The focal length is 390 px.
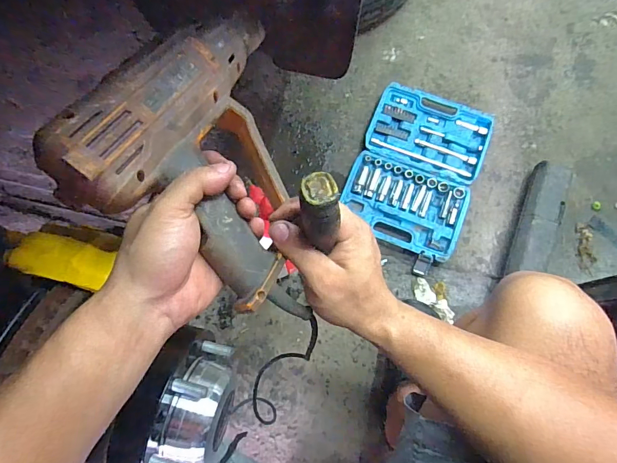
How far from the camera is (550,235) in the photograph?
833mm

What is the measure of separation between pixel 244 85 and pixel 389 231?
0.510 m

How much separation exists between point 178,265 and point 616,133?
3.605 feet

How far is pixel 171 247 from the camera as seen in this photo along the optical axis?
0.841 ft

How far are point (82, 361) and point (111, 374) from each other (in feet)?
0.069

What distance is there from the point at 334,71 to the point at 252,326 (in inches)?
22.21

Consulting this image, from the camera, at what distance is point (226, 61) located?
0.318 meters

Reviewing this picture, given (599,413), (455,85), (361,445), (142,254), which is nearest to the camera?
(142,254)

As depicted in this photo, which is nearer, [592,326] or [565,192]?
[592,326]

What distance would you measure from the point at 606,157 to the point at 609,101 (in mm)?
155

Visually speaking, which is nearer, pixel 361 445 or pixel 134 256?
pixel 134 256

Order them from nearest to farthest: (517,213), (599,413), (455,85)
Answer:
(599,413) < (517,213) < (455,85)

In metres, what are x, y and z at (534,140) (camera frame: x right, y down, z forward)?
(0.552, -0.221, 0.949)

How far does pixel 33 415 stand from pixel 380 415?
0.690 metres

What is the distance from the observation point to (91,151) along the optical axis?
235 mm

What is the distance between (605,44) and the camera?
1014 millimetres

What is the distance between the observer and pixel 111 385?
0.260 meters

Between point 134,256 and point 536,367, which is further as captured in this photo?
point 536,367

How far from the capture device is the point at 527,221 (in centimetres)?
84.2

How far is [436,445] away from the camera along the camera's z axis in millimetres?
439

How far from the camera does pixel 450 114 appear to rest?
944 millimetres

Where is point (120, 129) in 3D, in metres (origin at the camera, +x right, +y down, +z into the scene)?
(-0.120, -0.065, 0.249)

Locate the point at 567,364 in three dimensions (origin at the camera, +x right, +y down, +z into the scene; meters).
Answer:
(0.234, 0.120, 0.351)
